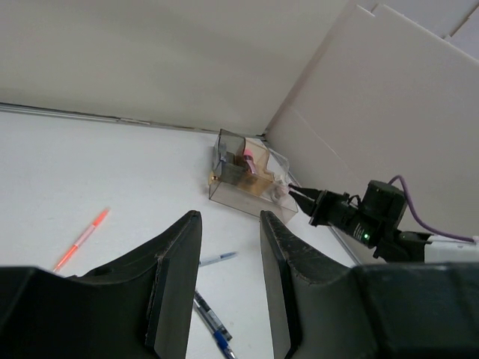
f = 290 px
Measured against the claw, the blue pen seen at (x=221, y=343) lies left.
